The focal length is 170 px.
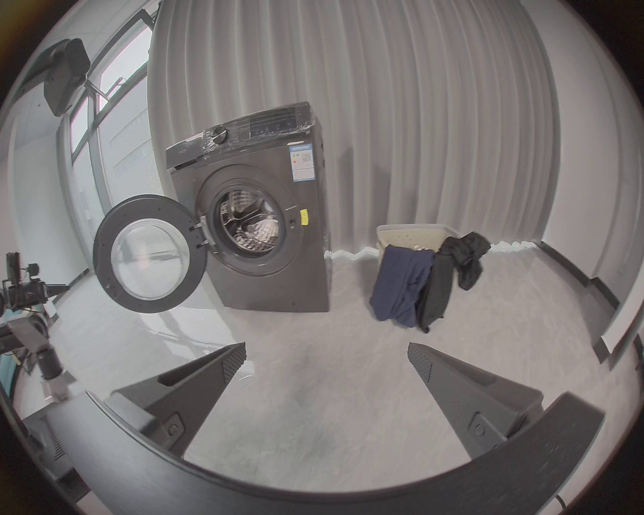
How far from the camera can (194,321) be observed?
2.685ft

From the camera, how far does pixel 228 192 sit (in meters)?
0.608

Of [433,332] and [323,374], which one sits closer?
[323,374]

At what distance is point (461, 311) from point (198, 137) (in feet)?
4.397

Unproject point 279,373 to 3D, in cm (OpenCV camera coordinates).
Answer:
(-16.2, 44.1, 58.3)

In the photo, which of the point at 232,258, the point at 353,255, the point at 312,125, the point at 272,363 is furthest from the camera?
the point at 353,255

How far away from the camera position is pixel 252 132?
0.446 m

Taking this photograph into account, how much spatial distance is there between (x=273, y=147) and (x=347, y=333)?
75.7cm

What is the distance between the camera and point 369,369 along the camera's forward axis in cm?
56.6

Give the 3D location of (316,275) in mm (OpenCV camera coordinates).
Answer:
(-24, 74, 707)

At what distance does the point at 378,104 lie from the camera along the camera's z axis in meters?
0.788

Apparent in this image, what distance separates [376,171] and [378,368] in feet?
3.498

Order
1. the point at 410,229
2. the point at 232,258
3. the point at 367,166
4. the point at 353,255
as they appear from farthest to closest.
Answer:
the point at 353,255, the point at 367,166, the point at 410,229, the point at 232,258

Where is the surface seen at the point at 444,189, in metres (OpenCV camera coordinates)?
(0.809, -0.445, 0.971)

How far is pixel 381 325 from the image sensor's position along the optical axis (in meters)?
0.732

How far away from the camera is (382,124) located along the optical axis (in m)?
0.843

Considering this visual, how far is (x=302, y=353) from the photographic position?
25.81 inches

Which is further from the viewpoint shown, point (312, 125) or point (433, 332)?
point (433, 332)

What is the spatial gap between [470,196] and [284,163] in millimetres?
1230

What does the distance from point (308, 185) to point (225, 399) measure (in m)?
0.811

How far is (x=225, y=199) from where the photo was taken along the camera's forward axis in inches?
24.79

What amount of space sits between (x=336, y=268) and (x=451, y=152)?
3.534 feet

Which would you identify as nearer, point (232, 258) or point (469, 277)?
point (469, 277)
